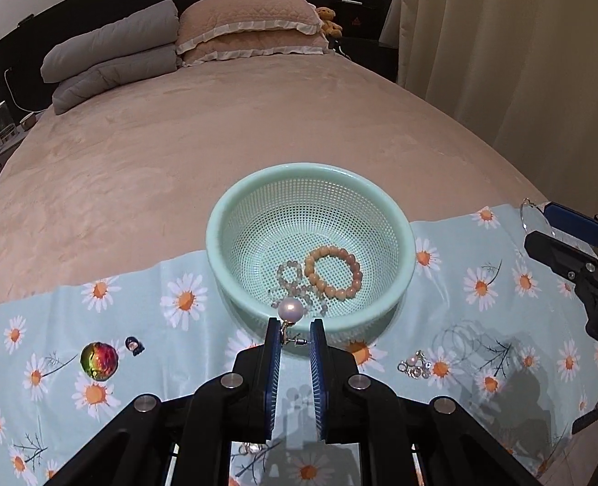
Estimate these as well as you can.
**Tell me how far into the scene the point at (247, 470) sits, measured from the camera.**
Close to 18.5 cm.

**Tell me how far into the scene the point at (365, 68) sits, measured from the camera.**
Close to 100.6 cm.

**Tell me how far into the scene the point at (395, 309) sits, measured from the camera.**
Close to 30.3 cm.

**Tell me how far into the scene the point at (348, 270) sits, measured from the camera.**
Close to 33.4 cm.

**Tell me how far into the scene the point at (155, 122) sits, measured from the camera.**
Close to 58.3 cm.

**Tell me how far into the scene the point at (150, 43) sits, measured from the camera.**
Close to 82.0 cm.

